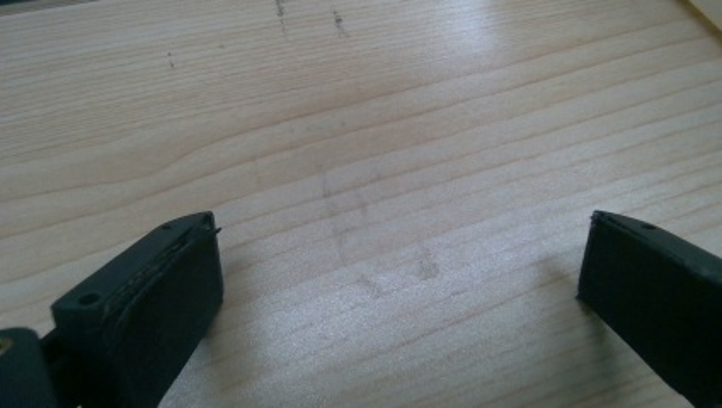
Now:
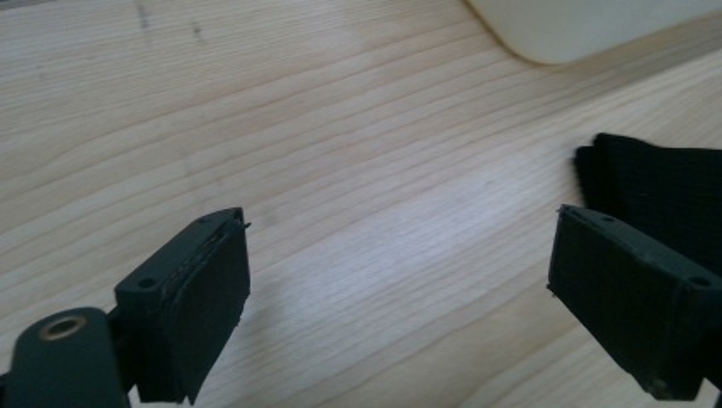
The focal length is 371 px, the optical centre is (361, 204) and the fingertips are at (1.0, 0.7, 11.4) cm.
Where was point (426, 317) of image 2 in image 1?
out of view
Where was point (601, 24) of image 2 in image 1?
out of view
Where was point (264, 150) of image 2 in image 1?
[420, 172]
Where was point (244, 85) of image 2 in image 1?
[394, 88]
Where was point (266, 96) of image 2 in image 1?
[421, 102]
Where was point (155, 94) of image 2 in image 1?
[290, 91]
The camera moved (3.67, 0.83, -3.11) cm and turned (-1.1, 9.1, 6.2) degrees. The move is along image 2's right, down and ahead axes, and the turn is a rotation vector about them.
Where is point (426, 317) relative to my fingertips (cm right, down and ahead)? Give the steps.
Match in image 1: out of view, so can't triangulate
Estimated depth: about 12.4 cm
Right of the camera = (x - centre x) * depth / focal length = (426 - 361) * 12.4 / 371 = 2.2 cm
Down from the camera = (y - centre y) * depth / focal length = (317 - 204) * 12.4 / 371 = 3.8 cm
Offset = (right, down, depth) - fingertips = (2.2, 3.8, 12.4) - (1.0, 0.7, 11.4) = (1.2, 3.1, 1.0) cm
Is that point where the fingertips would close? no
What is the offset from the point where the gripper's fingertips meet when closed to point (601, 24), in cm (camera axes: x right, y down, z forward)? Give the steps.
Match in image 1: out of view, so can't triangulate
Estimated depth: about 15.7 cm
Right of the camera: about 10.3 cm
Down from the camera: about -7.7 cm
Offset = (right, down, depth) - fingertips = (10.3, -7.7, 15.7) - (1.0, 0.7, 11.4) = (9.3, -8.4, 4.3) cm
Is that point where the fingertips would close? no
